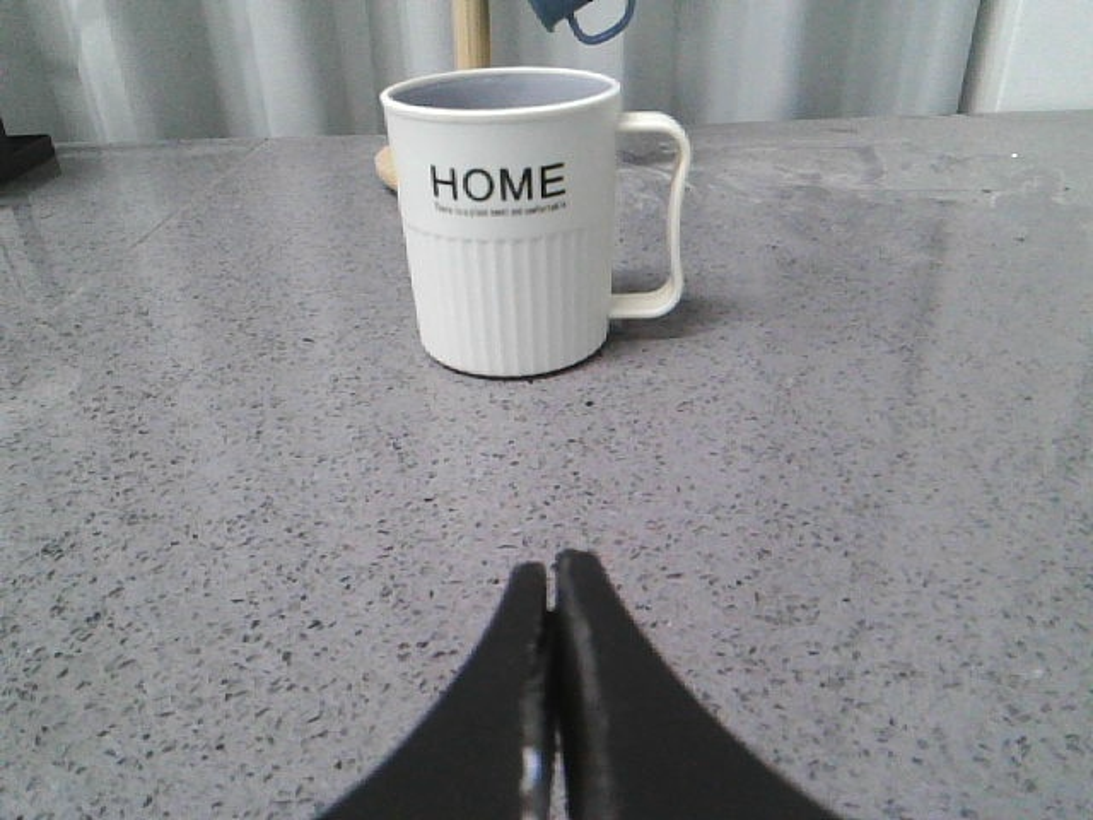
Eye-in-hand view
Operator: Before the grasp: does the cup fit within a 20 cm grip aperture?
Robot: yes
Operator: Need depth of the cup from the camera. No need to be exact.
Robot: about 28 cm
